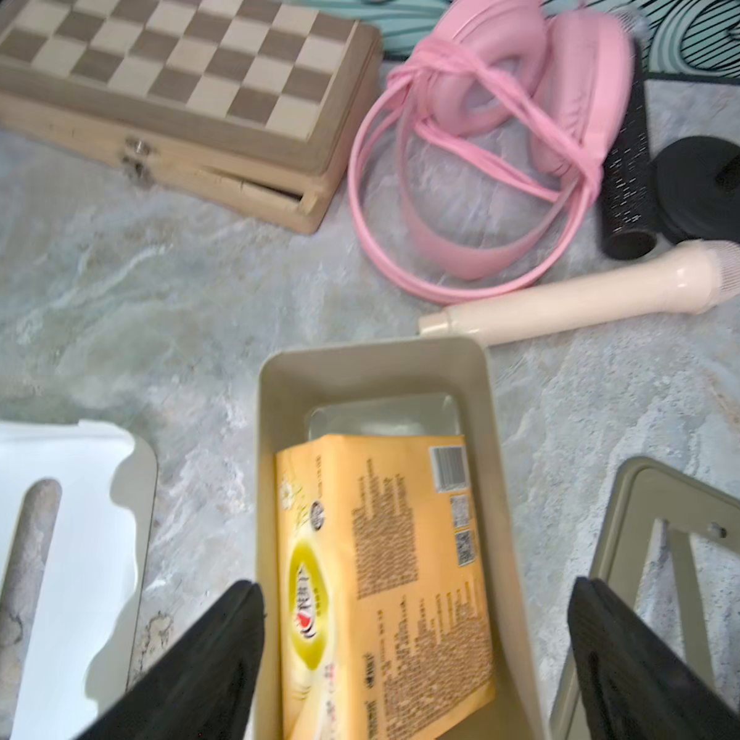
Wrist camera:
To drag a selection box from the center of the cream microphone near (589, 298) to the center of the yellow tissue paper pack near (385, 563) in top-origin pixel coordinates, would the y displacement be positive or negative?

positive

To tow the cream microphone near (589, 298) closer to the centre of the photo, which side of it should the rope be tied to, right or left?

left

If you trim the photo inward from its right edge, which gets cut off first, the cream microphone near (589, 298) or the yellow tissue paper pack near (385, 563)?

the cream microphone

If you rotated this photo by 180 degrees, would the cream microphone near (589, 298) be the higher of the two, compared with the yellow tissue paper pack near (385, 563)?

no

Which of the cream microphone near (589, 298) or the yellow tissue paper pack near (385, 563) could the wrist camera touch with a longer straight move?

the cream microphone

